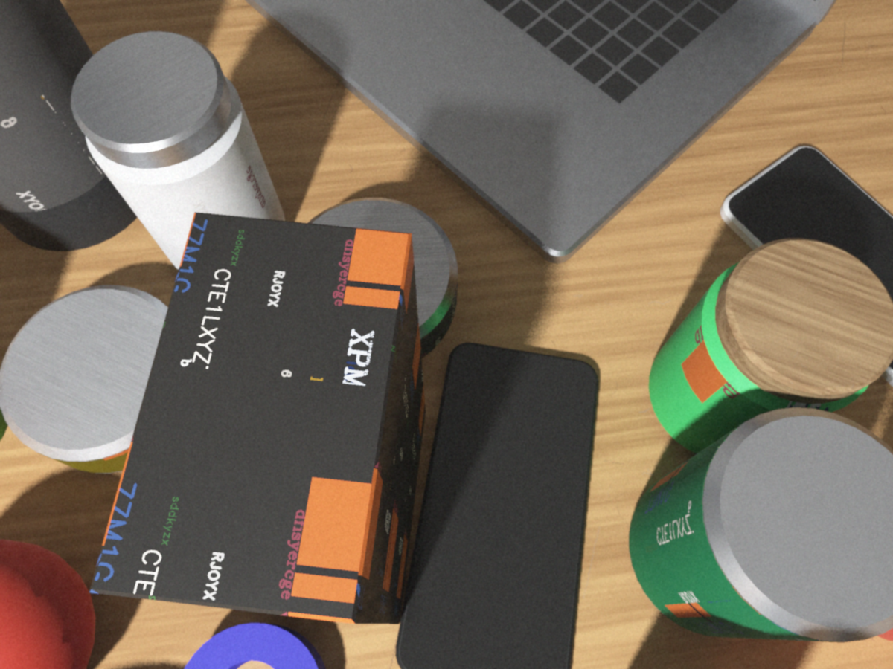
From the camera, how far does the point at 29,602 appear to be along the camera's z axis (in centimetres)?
26.7

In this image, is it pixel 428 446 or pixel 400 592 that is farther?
pixel 428 446

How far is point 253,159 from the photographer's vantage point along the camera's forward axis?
0.323 m

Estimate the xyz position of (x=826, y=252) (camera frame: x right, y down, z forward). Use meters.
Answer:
(0.143, -0.031, 0.272)

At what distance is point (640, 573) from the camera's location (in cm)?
31.5

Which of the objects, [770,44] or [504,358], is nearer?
[504,358]

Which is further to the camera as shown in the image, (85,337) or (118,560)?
(85,337)

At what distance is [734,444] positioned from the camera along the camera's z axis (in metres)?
0.240

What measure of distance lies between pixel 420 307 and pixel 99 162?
0.148 meters

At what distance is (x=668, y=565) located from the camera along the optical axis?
0.276 metres

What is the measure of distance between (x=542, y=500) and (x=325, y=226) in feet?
0.625

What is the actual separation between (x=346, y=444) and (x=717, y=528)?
0.425ft

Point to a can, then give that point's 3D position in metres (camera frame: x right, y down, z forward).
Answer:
(774, 532), at (0.103, 0.062, 0.228)

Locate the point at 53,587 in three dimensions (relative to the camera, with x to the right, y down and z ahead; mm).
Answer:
(-150, 97, 277)

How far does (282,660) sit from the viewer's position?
0.297m

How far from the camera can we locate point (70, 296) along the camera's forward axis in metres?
0.340

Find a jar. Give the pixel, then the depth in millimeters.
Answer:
(171, 135), 276 millimeters

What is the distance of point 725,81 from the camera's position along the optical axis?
0.418 m

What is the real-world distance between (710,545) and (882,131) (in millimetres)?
313
